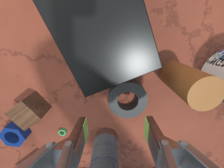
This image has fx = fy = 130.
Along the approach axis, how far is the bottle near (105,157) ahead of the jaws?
1.6 cm along the approach axis.
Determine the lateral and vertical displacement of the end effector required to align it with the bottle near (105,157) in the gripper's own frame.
It needs 1.4 cm left and 6.6 cm down.
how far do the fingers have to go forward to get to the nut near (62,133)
The nut near (62,133): 7.5 cm.
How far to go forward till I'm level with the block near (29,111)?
Approximately 4.1 cm.
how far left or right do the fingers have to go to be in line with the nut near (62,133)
Roughly 9.7 cm left for the nut near (62,133).
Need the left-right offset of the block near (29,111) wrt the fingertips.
Something like 12.2 cm left.
